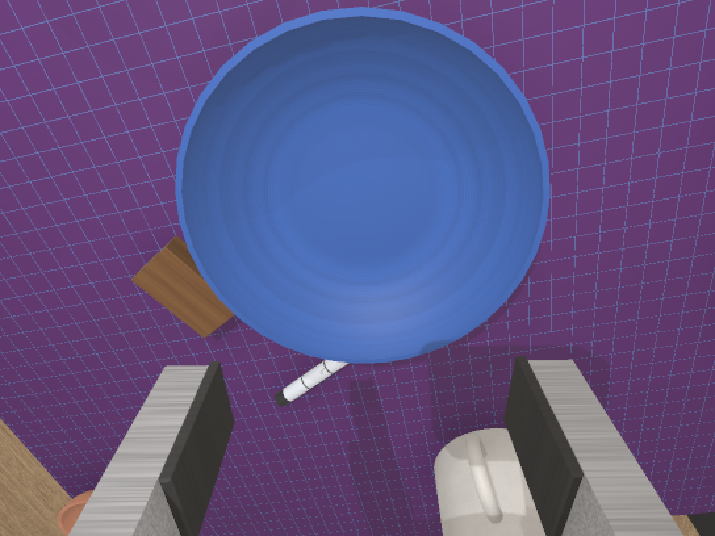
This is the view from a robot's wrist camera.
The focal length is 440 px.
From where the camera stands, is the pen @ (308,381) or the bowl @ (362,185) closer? the bowl
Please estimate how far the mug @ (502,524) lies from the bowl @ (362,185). 0.227 metres
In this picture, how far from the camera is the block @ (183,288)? 0.263 metres
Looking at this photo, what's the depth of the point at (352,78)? 0.211 metres
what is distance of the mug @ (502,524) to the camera 0.273 metres
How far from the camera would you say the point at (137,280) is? 0.261 metres
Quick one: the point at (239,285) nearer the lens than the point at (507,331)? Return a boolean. true
